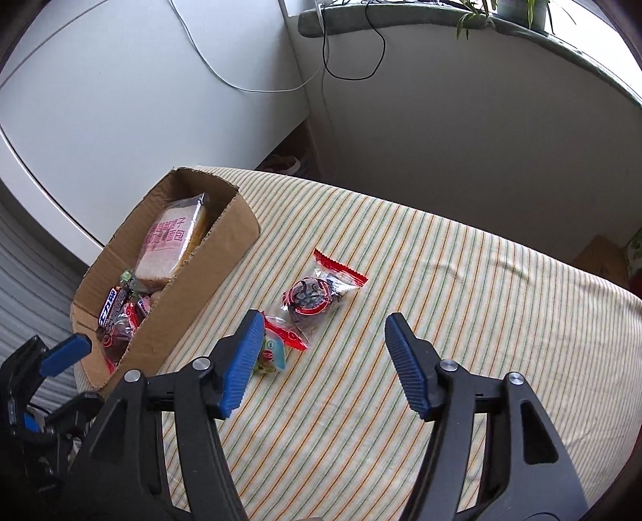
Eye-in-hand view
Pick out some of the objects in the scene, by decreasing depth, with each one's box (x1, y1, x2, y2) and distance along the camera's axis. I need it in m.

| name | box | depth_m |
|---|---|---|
| packaged bread | [134, 193, 209, 293] | 0.234 |
| brown cardboard box | [71, 168, 260, 396] | 0.223 |
| red clear snack package | [266, 249, 368, 350] | 0.180 |
| green candy packet | [254, 321, 286, 373] | 0.174 |

